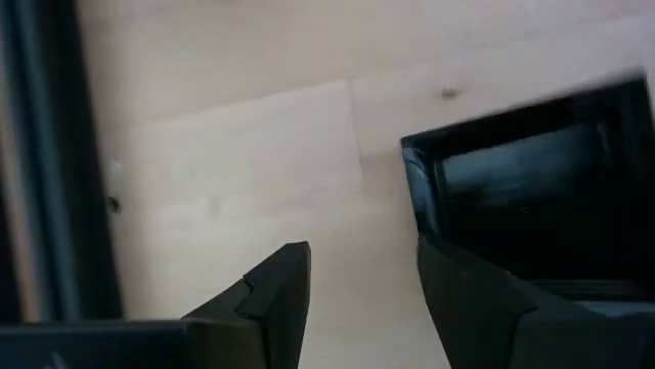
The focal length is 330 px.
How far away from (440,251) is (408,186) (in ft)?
0.127

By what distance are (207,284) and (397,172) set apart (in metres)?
0.093

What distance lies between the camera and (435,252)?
90 mm

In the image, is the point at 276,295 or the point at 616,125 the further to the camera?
the point at 616,125

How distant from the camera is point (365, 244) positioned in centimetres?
12.7

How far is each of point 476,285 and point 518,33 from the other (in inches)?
3.61

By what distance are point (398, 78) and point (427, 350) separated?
102 mm

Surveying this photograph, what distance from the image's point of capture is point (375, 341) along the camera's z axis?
0.422 ft

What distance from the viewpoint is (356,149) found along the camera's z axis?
0.126 meters

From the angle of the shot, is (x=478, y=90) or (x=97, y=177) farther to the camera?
(x=97, y=177)

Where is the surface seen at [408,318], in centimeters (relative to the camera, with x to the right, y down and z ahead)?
(3.0, 4.9, 12.5)

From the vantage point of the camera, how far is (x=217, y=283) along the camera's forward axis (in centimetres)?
14.1

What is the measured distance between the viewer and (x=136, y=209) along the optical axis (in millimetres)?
148

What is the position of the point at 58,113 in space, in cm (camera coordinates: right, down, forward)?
(-11.0, -3.0, 13.3)

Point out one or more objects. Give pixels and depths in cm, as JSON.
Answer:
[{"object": "square plate", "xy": [532, 185], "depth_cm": 11.4}]

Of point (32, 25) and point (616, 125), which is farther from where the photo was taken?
point (32, 25)

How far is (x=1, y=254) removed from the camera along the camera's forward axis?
146mm

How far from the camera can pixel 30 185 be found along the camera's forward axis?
5.12 inches
